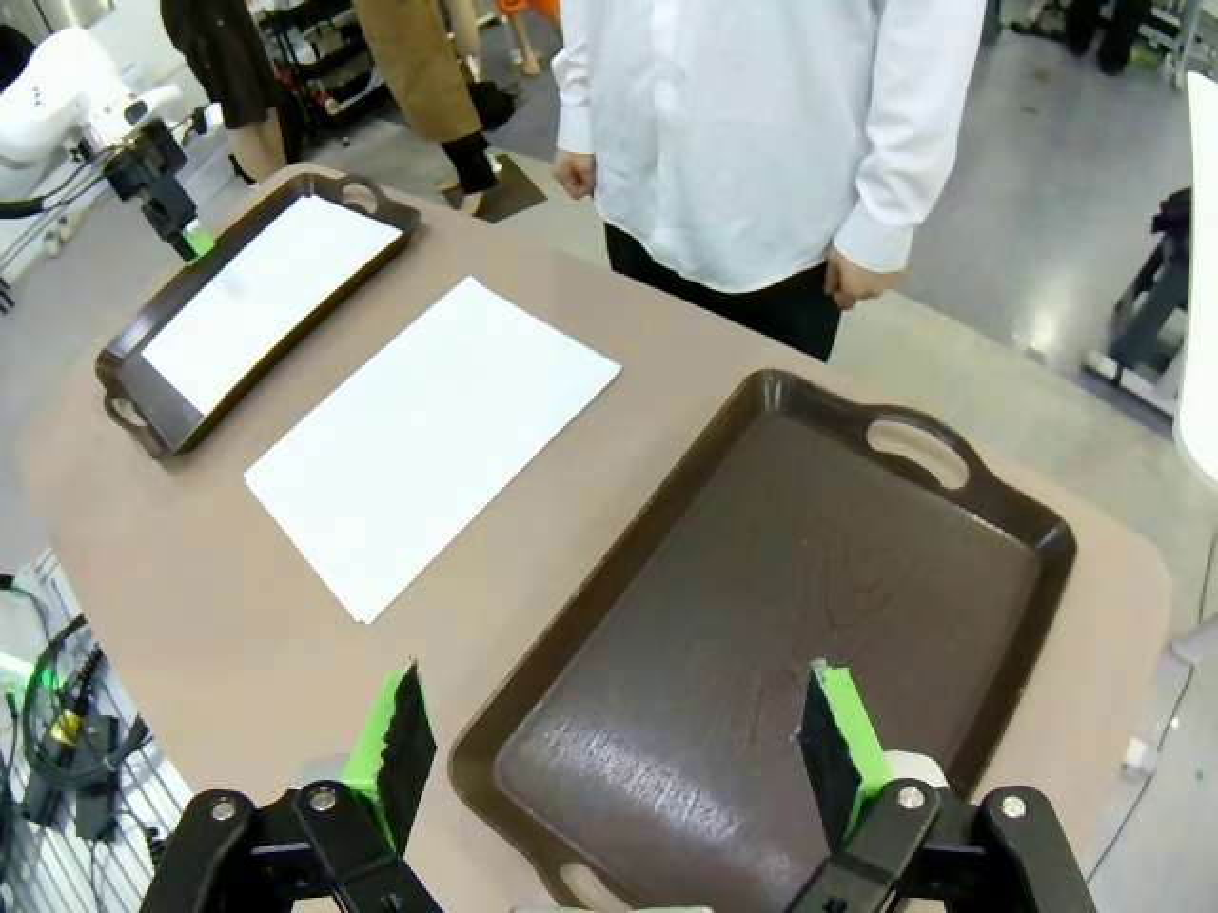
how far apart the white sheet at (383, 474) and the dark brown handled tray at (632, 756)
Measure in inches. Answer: 13.2
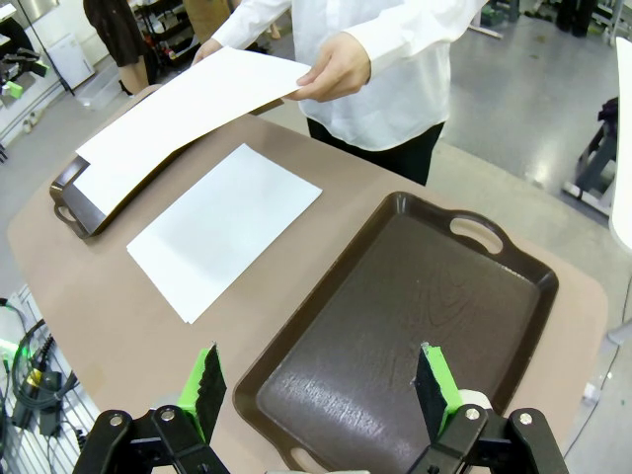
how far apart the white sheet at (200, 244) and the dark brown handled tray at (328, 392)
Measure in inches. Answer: 12.7
